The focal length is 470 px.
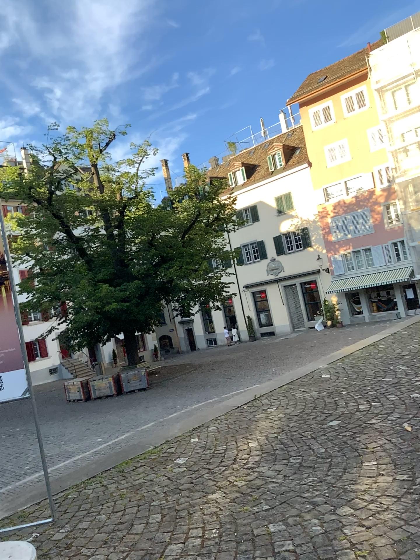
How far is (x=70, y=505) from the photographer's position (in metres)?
3.31

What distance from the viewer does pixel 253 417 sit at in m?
4.57

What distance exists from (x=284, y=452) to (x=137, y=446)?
4.69ft

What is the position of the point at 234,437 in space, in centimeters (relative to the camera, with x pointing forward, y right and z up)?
(413, 22, -144)

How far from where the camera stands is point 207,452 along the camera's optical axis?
3879mm

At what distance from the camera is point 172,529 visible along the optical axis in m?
2.69

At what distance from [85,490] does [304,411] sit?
2.10m

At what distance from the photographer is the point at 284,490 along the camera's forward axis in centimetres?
293

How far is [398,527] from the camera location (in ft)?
7.70

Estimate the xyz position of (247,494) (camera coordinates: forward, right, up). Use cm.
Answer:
(297, 24, -140)

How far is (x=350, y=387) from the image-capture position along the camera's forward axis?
16.2 ft

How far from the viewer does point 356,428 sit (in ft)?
12.4

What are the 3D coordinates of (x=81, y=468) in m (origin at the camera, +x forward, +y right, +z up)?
(3.68, -1.01, -1.53)

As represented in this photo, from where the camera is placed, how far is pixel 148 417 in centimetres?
496
